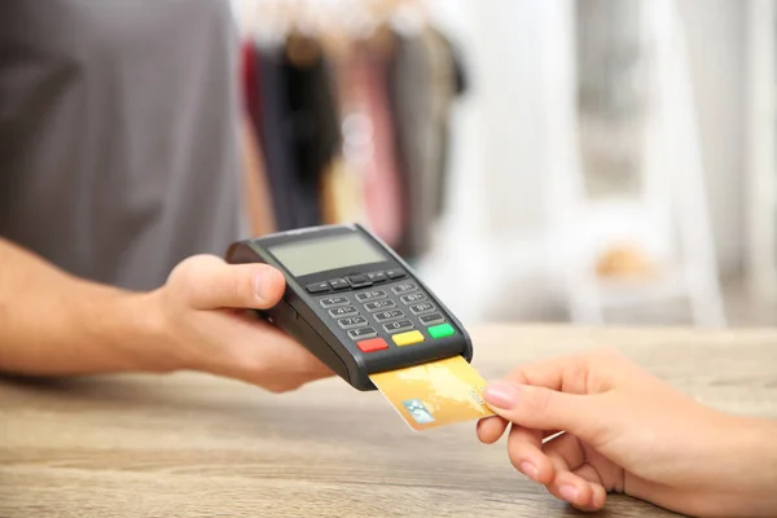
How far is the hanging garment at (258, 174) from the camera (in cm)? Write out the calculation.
Endpoints: (246, 114), (263, 235)
True span: about 26.0 cm
Span in pixels = sqrt((263 - 246)^2 + (235 - 114)^2) = 122 px
Focal length: about 960 px
Depth = focal length * true span / span in pixels = 960 * 26.0 / 122 = 204.6 cm
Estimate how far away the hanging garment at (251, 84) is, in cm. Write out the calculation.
Endpoints: (252, 41), (259, 139)
True span: about 23.7 cm
Span in pixels = sqrt((259 - 252)^2 + (139 - 41)^2) = 98 px
Depth = focal length * true span / span in pixels = 960 * 23.7 / 98 = 232.2 cm
